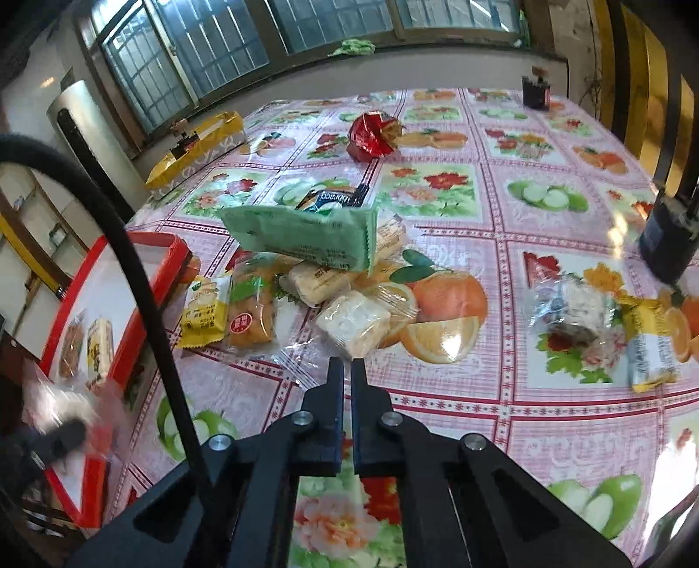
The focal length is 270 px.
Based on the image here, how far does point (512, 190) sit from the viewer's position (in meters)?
0.20

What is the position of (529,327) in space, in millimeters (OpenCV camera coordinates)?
(104, 18, 127)

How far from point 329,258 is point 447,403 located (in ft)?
0.35

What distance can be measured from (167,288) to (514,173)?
0.34 meters

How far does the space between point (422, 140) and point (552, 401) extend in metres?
0.31

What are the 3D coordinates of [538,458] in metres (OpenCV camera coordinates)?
(0.092, 0.078, 0.086)

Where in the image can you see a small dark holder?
(535, 92)

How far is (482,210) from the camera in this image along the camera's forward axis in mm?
189

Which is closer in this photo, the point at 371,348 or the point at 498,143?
the point at 371,348

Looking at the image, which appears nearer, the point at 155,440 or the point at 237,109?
the point at 155,440

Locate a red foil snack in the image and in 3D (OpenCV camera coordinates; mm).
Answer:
(371,136), at (28, -171, 253)

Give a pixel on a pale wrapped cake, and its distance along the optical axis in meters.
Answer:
[354,323], 0.146 meters

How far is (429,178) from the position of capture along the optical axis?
9.12 inches

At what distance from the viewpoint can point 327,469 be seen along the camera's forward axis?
6.6cm

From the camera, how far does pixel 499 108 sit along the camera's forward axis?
1.060 ft

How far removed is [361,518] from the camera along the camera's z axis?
95 millimetres

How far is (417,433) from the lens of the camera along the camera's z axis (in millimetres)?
71

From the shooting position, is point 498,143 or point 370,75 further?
point 370,75

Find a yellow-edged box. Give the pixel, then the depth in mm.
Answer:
(197,149), 315 mm

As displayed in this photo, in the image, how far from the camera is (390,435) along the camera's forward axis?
2.90 inches

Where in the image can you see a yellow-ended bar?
(651, 350)

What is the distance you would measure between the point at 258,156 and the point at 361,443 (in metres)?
0.38

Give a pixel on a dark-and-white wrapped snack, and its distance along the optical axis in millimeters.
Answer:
[572,310], 106 millimeters
